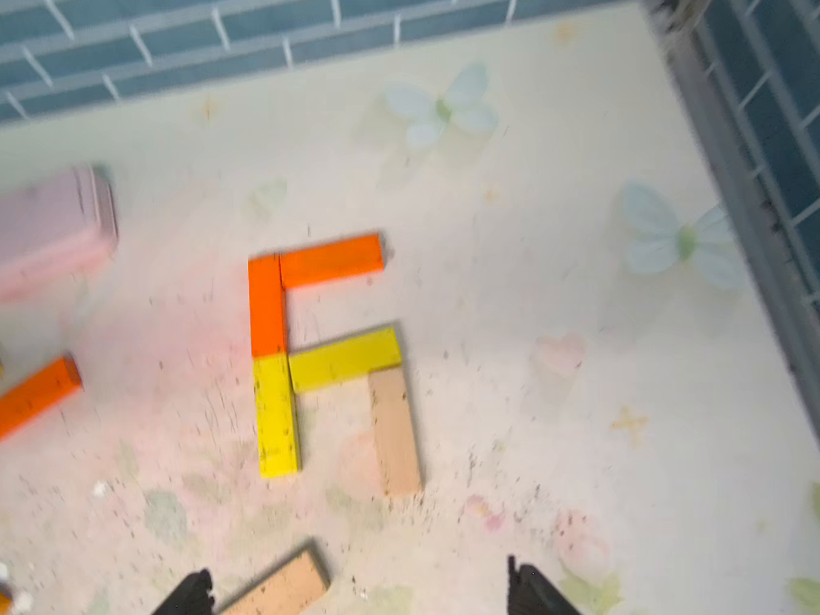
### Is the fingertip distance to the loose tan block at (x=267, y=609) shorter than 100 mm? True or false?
false

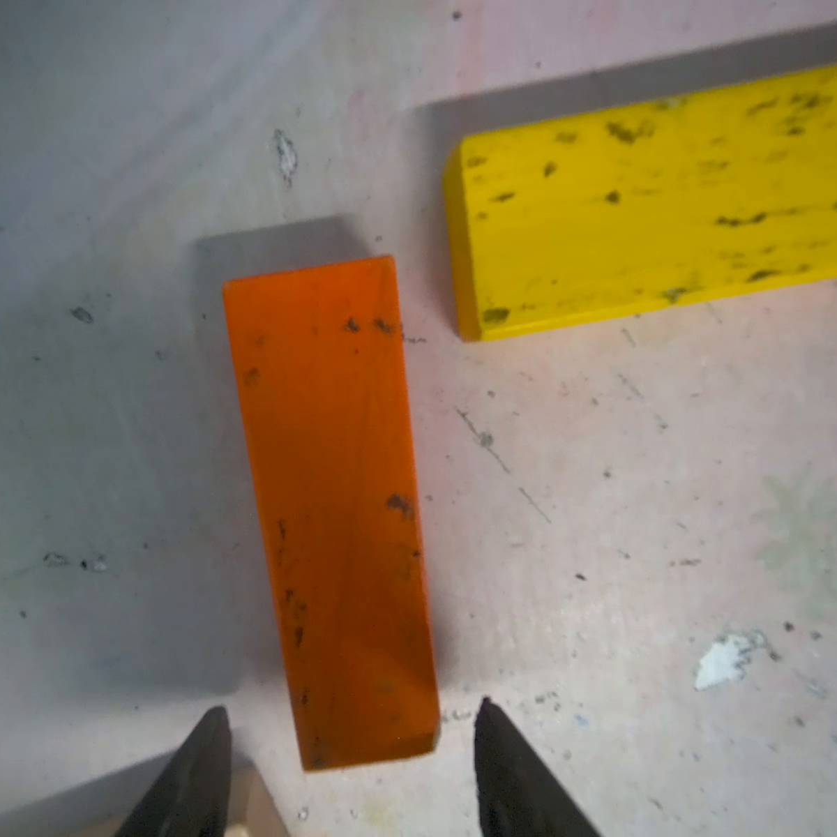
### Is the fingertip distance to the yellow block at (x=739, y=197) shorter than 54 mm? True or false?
false

